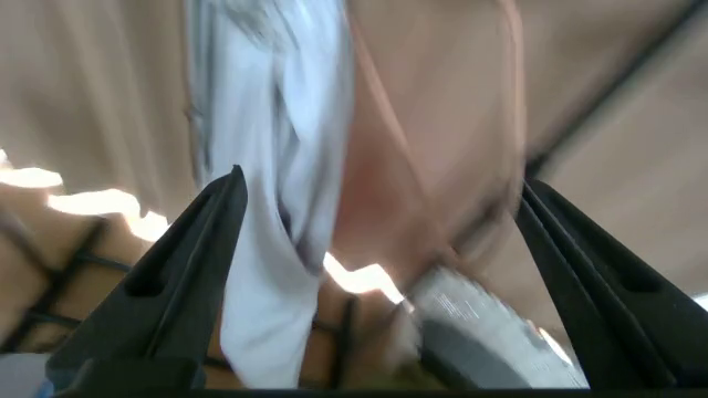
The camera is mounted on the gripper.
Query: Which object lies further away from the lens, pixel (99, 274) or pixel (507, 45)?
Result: Pixel (99, 274).
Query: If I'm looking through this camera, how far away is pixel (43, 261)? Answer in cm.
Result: Approx. 88.4cm.
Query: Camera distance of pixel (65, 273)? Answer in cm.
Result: Approx. 88.5cm.
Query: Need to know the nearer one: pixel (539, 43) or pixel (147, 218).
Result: Pixel (539, 43).
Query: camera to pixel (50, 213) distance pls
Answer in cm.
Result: Approx. 94.3cm.
